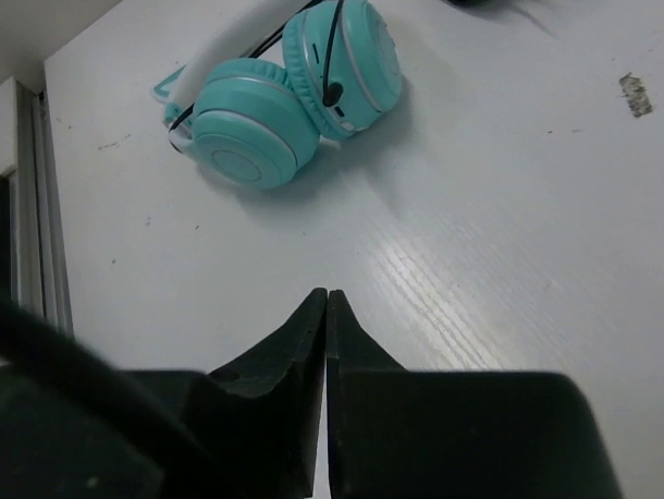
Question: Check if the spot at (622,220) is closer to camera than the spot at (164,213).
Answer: yes

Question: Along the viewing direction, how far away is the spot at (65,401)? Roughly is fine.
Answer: 33 millimeters

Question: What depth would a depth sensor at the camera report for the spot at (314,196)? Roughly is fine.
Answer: 284 millimeters

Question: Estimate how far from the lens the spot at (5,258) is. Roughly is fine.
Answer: 386 millimeters

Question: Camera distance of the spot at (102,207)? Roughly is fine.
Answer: 373 millimeters

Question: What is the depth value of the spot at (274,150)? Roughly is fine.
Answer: 249 millimeters

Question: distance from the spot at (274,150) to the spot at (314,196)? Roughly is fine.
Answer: 47 millimeters

